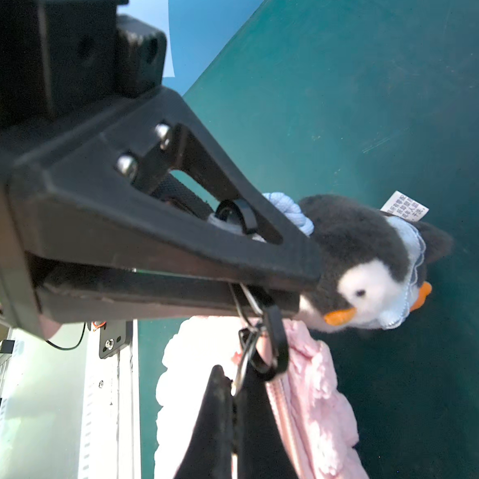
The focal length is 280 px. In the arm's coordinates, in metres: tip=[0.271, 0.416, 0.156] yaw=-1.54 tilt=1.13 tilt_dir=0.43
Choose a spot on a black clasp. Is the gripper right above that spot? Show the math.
Black clasp: at (278, 334)
Where the gripper would land: (294, 389)
Error right in the image: about 0.033 m (measured parallel to the ground, though from here the point appears left of the landing spot)
Error up in the image: about 0.010 m
Image right, in the arm's axes = (cos(yaw), sin(yaw)) = (cos(-1.54), sin(-1.54)) = (0.031, -1.000)
Image up, in the arm's axes = (-sin(yaw), cos(yaw)) = (1.000, 0.031)
Move = error right * image right + error up * image up = 0.033 * (0.031, -1.000) + 0.010 * (1.000, 0.031) = (0.011, -0.033) m
Goal = tip + move = (0.271, 0.416) + (0.011, -0.033) = (0.282, 0.383) m
Length of the move = sqrt(0.011^2 + (-0.033)^2) = 0.035 m
Lined up (within 0.02 m)? 0.035 >= 0.02, so no
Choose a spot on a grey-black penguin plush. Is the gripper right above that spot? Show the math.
Grey-black penguin plush: at (362, 258)
Where the gripper would land: (294, 389)
Error right in the image: about 0.048 m
Error up in the image: about 0.042 m
Image right, in the arm's axes = (cos(yaw), sin(yaw)) = (cos(-1.54), sin(-1.54)) = (0.031, -1.000)
Image up, in the arm's axes = (-sin(yaw), cos(yaw)) = (1.000, 0.031)
Move = error right * image right + error up * image up = 0.048 * (0.031, -1.000) + 0.042 * (1.000, 0.031) = (0.043, -0.047) m
Goal = tip + move = (0.271, 0.416) + (0.043, -0.047) = (0.314, 0.369) m
Length of the move = sqrt(0.043^2 + (-0.047)^2) = 0.064 m
Lined up (within 0.02 m)? 0.064 >= 0.02, so no
